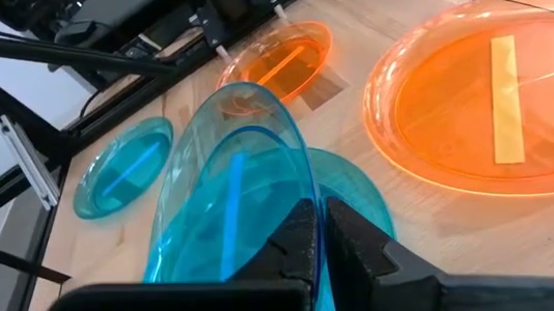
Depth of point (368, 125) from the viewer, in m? ~0.207m
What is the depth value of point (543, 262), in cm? ~12.6cm
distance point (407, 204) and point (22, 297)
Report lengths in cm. ~41.3cm
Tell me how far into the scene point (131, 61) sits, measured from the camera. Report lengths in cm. ~51.6cm
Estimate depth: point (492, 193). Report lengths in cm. ~14.9cm
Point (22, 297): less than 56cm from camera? yes
